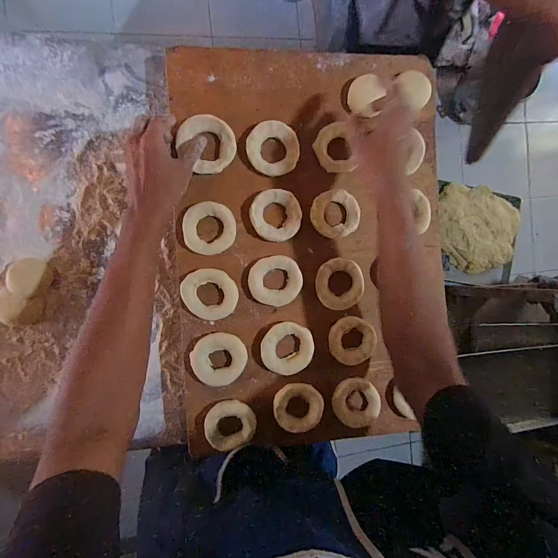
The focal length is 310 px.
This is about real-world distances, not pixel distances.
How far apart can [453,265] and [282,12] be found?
1.46m

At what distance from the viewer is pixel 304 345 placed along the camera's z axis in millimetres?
465

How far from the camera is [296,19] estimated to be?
1440 mm

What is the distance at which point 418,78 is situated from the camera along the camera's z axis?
47.1 cm

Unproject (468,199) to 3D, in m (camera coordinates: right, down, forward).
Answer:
(0.884, -0.370, 1.435)

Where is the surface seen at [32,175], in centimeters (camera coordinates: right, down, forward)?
(-36.4, -15.3, 45.2)

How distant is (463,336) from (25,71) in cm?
171.6

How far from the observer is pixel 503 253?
149.4cm

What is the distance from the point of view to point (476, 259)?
56.87 inches

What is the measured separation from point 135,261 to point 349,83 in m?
0.41

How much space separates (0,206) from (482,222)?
5.580 feet

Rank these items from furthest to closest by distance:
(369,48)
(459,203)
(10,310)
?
(459,203) → (369,48) → (10,310)

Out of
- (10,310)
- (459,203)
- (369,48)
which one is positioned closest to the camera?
(10,310)

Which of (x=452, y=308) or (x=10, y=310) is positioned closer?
(x=10, y=310)

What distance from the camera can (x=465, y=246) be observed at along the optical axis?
1.43m

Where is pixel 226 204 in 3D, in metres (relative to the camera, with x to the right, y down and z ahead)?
(-0.078, -0.109, 0.452)

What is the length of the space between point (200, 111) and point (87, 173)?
0.20 meters

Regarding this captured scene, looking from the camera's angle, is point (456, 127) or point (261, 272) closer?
point (261, 272)

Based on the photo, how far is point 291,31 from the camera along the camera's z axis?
1.47 m

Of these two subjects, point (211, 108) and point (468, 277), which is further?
point (468, 277)

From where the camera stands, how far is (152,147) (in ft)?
1.21

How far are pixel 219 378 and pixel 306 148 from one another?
0.37 m

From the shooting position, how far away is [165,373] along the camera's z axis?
491 mm
